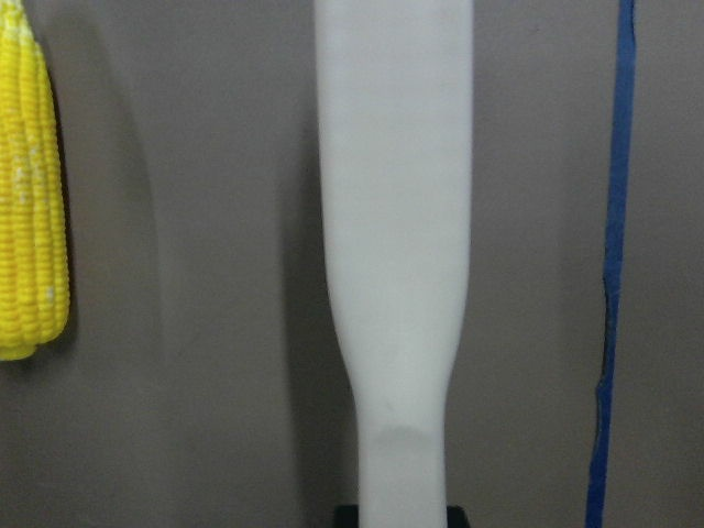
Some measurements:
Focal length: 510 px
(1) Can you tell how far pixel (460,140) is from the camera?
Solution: about 4.9 in
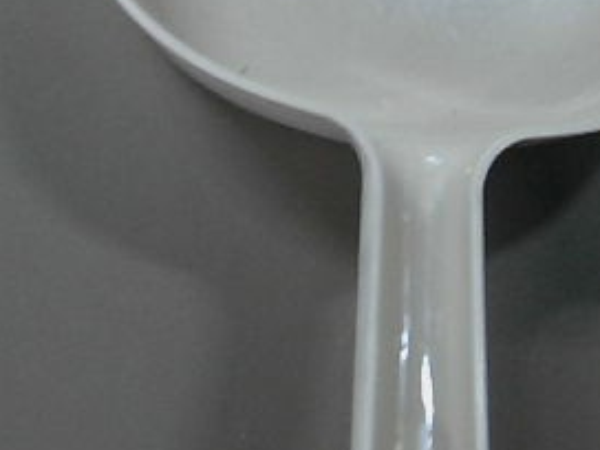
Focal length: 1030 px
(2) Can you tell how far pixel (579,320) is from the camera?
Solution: about 12.8 in
